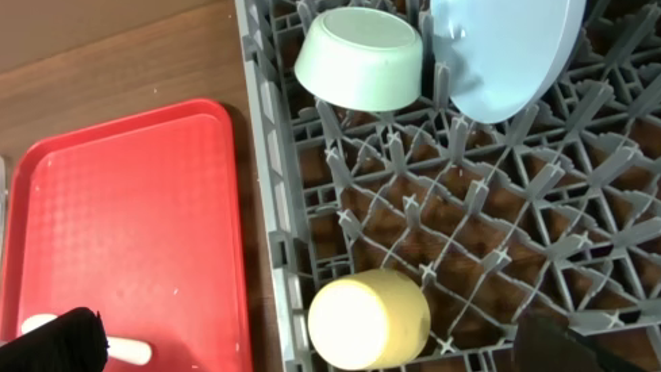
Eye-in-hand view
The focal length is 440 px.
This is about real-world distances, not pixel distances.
(1) Could you work out the distance between the spot at pixel (52, 118) and the spot at pixel (84, 267)?
Solution: 21.7 centimeters
(2) Work out which of the spot at pixel (596, 19) and the spot at pixel (356, 360) is closer to the camera.
Solution: the spot at pixel (356, 360)
(3) What distance is the spot at pixel (598, 357) from the camera at?
Solution: 7.3 centimeters
(4) how far between the spot at pixel (596, 19) and the spot at pixel (52, 199)
Solution: 62.2 centimeters
(5) What's the distance from my viewpoint to the spot at pixel (52, 199)?
Solution: 51.8 centimeters
(6) Checking: how far is the spot at pixel (84, 267) from my camera right now?
Solution: 48.3 centimeters
